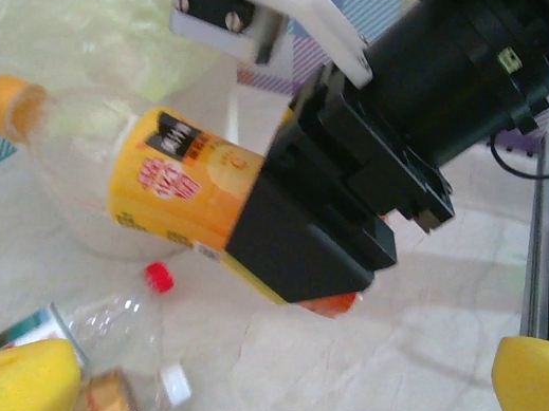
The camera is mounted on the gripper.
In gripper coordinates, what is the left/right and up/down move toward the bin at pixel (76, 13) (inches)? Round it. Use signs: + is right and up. [-5, 3]
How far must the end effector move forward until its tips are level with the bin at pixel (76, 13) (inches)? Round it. 9
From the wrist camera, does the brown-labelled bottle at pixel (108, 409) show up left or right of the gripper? left
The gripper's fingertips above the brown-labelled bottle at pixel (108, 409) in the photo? yes
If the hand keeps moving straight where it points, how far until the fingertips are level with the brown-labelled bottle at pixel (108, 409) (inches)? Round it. 5
